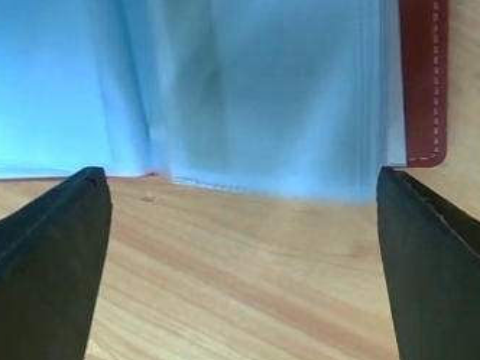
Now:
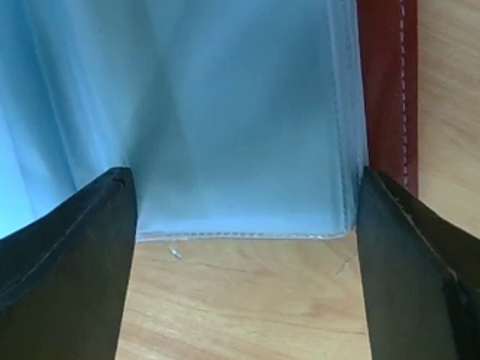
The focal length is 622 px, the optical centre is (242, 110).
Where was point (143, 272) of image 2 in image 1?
[202, 208]
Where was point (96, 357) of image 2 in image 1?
on the gripper
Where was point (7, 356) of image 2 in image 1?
on the gripper
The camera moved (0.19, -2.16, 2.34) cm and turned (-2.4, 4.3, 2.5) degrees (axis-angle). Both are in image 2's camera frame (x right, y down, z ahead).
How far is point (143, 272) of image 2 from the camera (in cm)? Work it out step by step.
Same point in image 1: (202, 208)
Lens distortion: small
Without the rotation = (202, 208) rotated by (2.4, -4.3, -2.5) degrees = (159, 185)
Disparity in y = 185 - 272 = -87 px
Pixels from centre = 185 - 110 = 75 px
Depth = (focal length × move down - pixels from centre × move ahead) / disparity = (622 × (-2.16) - 75 × 2.34) / (-87) = (-1343.52 - 175.5) / (-87) = -1519.02 / (-87) = 17.5 cm
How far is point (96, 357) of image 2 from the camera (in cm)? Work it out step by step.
Same point in image 1: it moves with the camera, so can't triangulate
Depth ≈ 11.2 cm
